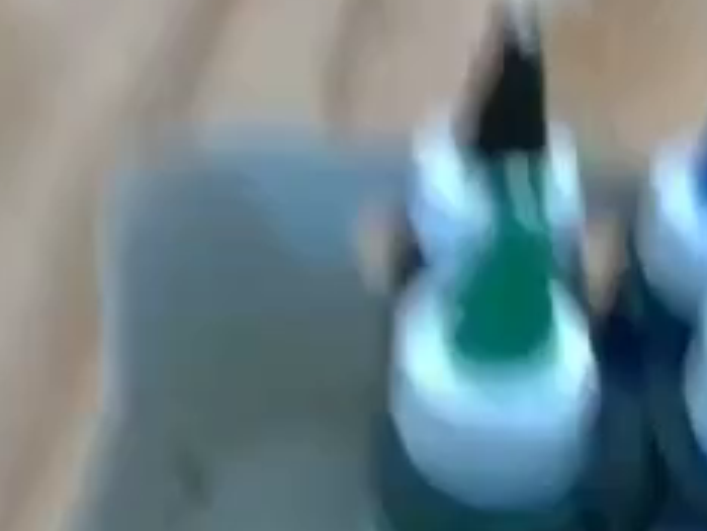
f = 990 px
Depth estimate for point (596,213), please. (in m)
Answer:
0.202 m
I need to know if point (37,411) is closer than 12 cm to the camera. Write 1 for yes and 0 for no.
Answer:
0
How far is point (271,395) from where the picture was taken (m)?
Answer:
0.235 m
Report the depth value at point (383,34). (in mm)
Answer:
398 mm
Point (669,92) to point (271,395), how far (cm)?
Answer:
22.1 cm
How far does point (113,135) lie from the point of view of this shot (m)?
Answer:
0.343 m
